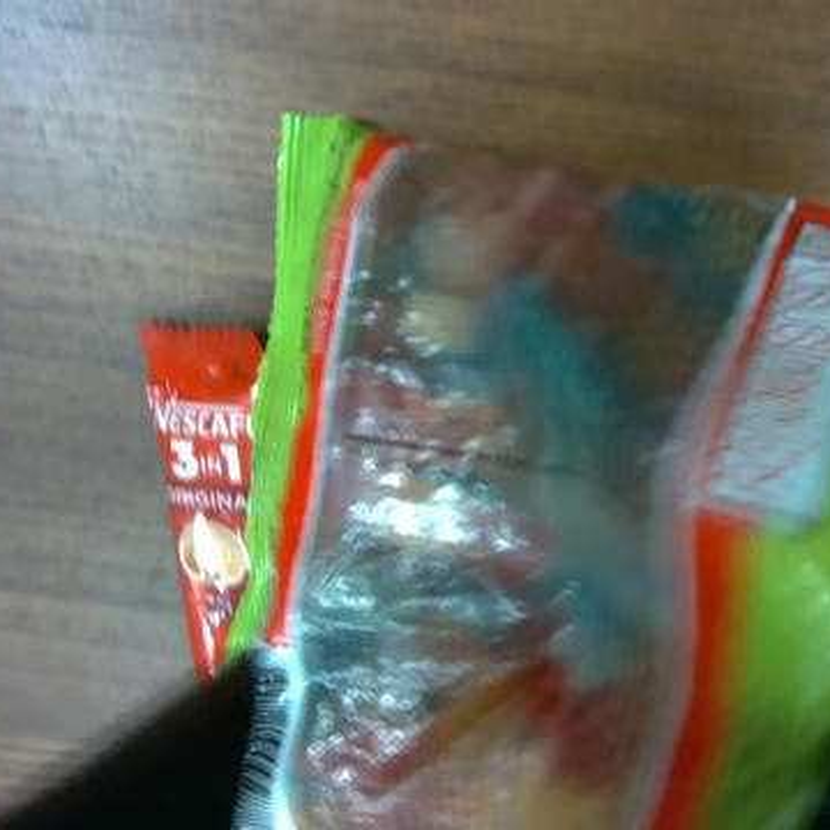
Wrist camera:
**Question:** what's the forward distance to the red packet from the fingertips along the approach axis
I need it in cm. Just the number.
**Answer:** 7.7

**Question:** Please state the horizontal and vertical adjustment that aligns the gripper's axis with the red packet. I need it in cm. Just the number. Count right and up as positive.
**Answer:** [-6.8, 1.6]

